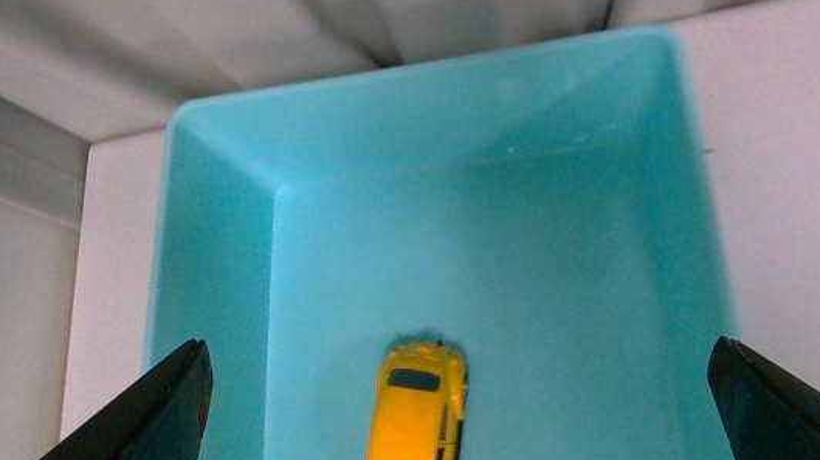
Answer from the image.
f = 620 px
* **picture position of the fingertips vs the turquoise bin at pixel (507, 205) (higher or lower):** Lower.
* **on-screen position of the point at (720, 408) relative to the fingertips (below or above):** Below.
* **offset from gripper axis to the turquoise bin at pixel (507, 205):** 56 mm to the right; 103 mm down.
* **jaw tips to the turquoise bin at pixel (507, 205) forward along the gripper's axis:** 232 mm.
